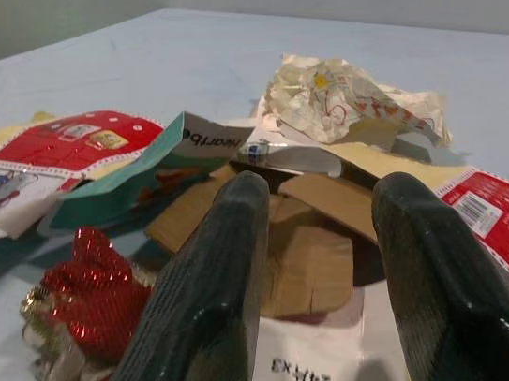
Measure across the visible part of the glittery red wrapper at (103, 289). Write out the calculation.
Actual size: about 2.6 cm
Endpoints: (67, 325), (129, 265)
Size in pixels = sqrt((129 - 67)^2 + (325 - 265)^2) = 86 px
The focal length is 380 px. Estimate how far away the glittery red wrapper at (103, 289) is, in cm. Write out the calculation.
Distance from the camera = focal length * actual size / size in pixels = 380 * 2.6 / 86 = 11.5 cm
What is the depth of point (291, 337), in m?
0.136
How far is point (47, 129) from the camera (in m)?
0.231
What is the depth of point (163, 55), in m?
0.472
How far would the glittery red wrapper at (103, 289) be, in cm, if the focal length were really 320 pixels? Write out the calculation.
Distance from the camera = focal length * actual size / size in pixels = 320 * 2.6 / 86 = 9.7 cm
